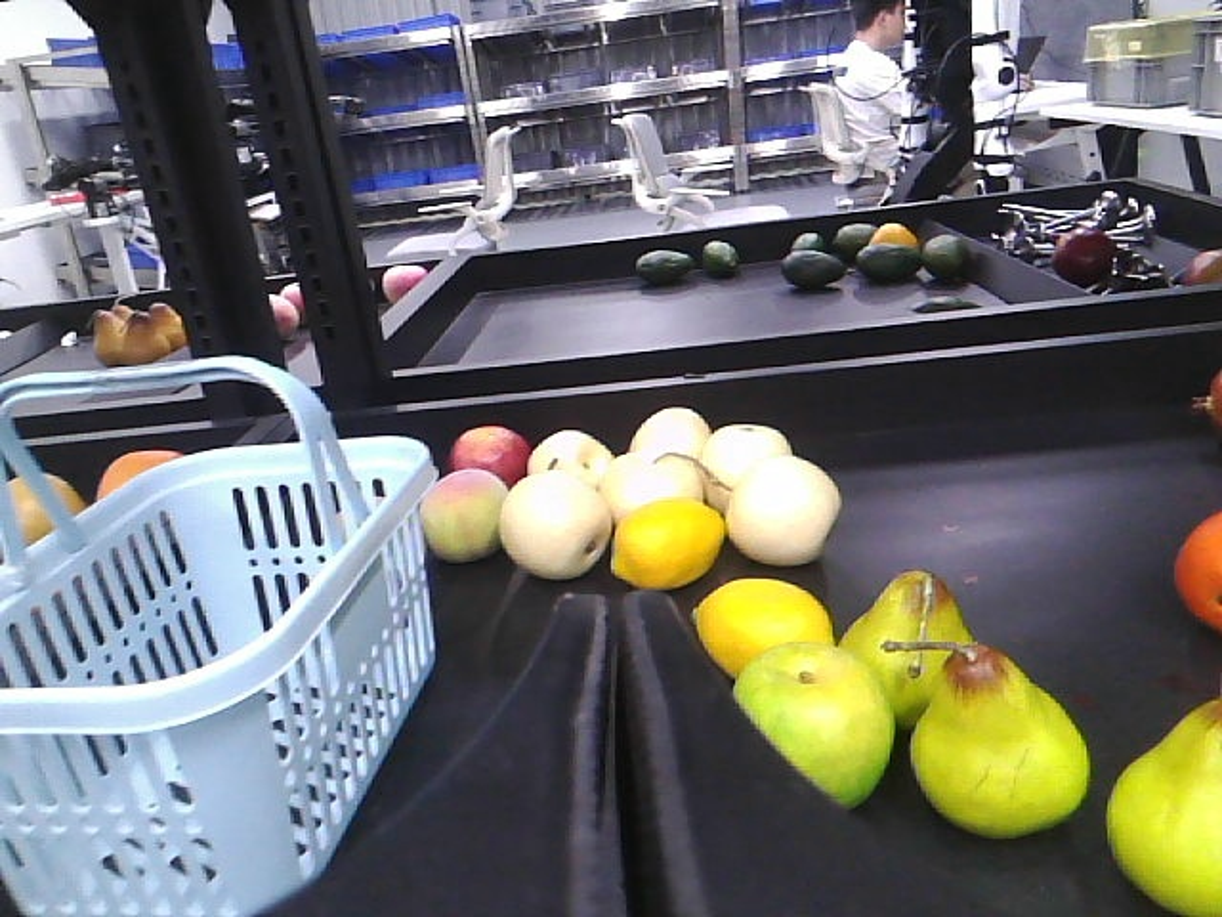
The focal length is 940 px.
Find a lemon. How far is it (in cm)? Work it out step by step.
Location: (669, 543)
Opposite edges: (613, 543), (720, 543)
Apparent span = 720 − 613 = 107 px
Physical span ≈ 7.9 cm
Depth = focal length × physical span / apparent span = 940 × 7.9 / 107 = 69.4 cm
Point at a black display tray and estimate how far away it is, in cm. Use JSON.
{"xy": [541, 319], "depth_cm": 149.6}
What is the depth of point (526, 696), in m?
0.091
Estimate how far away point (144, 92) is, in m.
0.903
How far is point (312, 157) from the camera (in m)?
0.917
